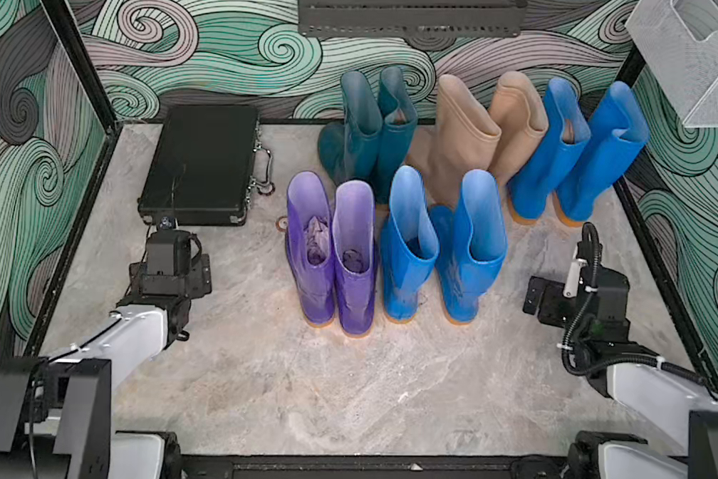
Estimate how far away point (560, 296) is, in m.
0.824
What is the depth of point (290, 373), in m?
0.860
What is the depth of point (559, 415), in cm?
82.0
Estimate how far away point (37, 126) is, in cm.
99.2
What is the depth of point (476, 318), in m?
0.915
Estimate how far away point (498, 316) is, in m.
0.925
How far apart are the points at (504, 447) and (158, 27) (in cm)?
100.0
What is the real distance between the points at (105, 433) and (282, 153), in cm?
77.1
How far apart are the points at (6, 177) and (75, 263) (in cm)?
21.0
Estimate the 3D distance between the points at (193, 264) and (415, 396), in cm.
42.0
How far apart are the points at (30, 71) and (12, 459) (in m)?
0.743
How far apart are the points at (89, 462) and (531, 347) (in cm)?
71.6
